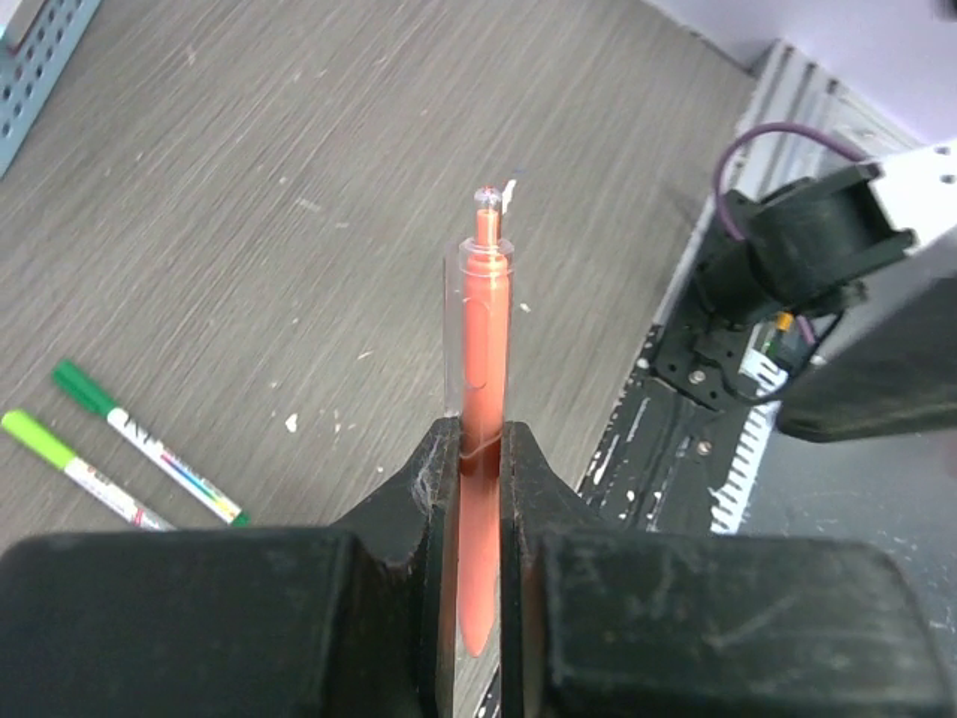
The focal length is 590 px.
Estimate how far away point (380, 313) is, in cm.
40.4
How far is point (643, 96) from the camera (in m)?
0.527
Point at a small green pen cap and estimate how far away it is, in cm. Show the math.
Location: (71, 380)
Edges: (57, 366), (109, 413)
Span in the image = sqrt((109 - 57)^2 + (413 - 366)^2) = 70 px
Real span: about 3.9 cm
Depth = focal length * real span / span in the image = 590 * 3.9 / 70 = 32.9 cm
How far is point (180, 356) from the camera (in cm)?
35.9
